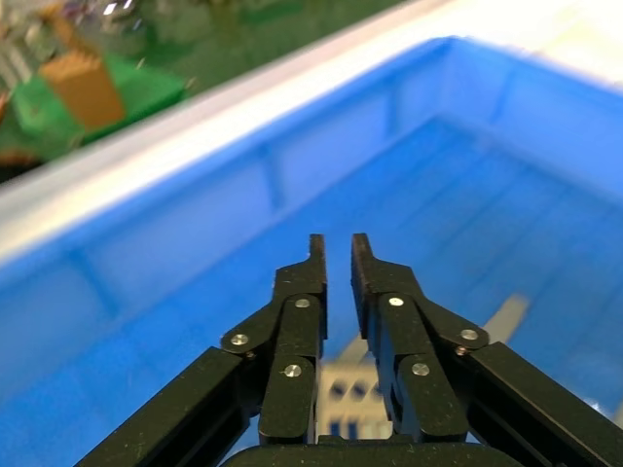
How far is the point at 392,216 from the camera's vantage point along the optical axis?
0.305m

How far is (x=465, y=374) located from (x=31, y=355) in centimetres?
22.3

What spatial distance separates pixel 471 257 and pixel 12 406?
280mm

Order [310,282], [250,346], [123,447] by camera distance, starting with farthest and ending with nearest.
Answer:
1. [310,282]
2. [250,346]
3. [123,447]

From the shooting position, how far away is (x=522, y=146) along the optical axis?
1.136 ft

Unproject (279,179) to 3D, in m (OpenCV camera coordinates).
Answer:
(-0.021, -0.036, 0.287)

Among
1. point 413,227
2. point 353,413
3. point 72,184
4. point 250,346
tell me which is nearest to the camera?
point 250,346

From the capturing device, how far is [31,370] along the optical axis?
0.739 feet

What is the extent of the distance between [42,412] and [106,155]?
23.8 centimetres

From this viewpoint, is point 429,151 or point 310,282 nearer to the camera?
point 310,282

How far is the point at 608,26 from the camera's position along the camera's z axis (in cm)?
49.5

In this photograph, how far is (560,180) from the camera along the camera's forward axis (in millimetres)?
326

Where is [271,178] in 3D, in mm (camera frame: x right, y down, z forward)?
(-27, -36, 281)

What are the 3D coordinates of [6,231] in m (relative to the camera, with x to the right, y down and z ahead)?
(-0.224, -0.002, 0.309)

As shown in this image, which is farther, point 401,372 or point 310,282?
point 310,282

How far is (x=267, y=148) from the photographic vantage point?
0.874 feet

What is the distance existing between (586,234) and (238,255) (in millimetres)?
238

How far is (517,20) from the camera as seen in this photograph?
51.8 cm

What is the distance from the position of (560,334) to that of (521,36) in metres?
0.400

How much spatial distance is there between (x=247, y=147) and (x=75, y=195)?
0.173 meters

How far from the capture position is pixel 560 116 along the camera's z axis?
1.021 feet

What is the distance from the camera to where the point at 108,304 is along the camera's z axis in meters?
0.239

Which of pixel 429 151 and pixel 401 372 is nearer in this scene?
pixel 401 372
